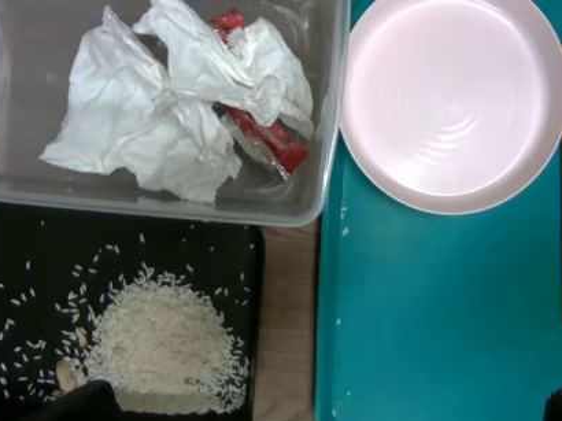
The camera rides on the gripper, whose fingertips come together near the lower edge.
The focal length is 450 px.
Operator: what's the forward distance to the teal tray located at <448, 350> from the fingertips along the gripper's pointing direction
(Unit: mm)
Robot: 243
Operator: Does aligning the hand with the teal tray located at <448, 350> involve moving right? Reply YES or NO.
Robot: YES
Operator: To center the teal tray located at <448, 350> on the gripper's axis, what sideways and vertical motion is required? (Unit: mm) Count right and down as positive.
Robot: [102, 182]
